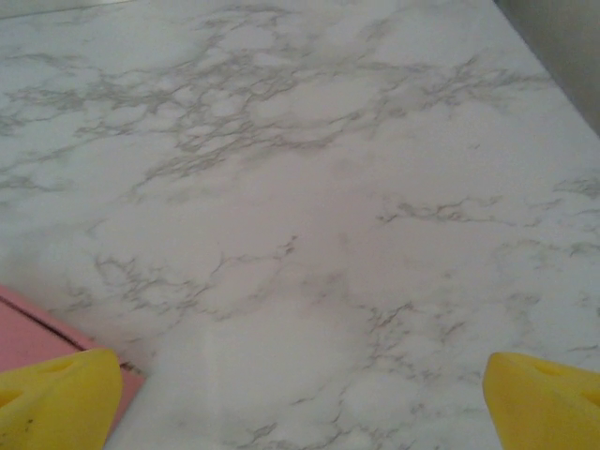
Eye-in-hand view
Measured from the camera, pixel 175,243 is 27.4 centimeters away.
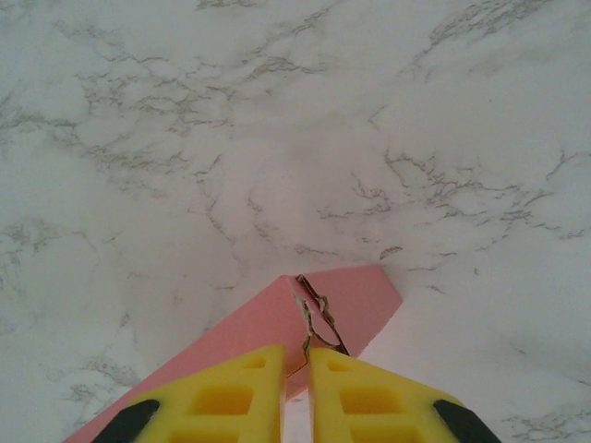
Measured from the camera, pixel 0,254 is 38.4 centimeters away.
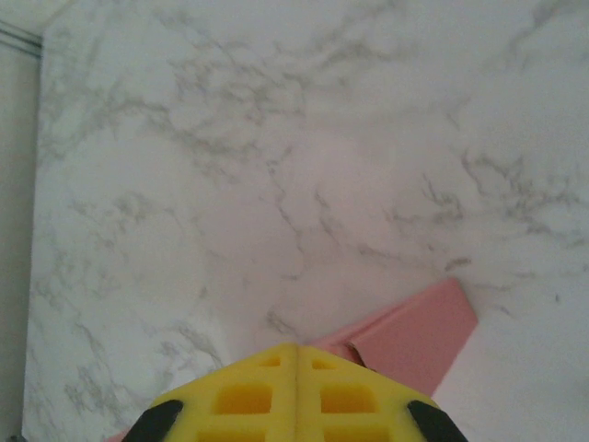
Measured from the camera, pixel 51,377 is 54.3 centimeters away.
